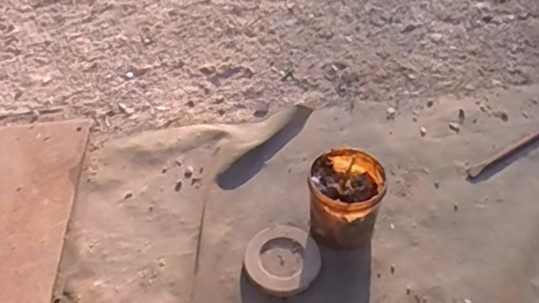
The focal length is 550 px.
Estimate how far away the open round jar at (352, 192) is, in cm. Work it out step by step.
Edge pixels: (346, 148), (346, 248)
True size ≈ 16.6 cm
Size in the image = 248 - 148 = 100 px
Distance from the camera = focal length * true size / size in the image = 550 * 16.6 / 100 = 91.3 cm
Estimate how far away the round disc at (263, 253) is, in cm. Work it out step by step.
Edge pixels: (243, 261), (321, 261)
True size ≈ 12.8 cm
Size in the image = 321 - 243 = 78 px
Distance from the camera = focal length * true size / size in the image = 550 * 12.8 / 78 = 90.3 cm
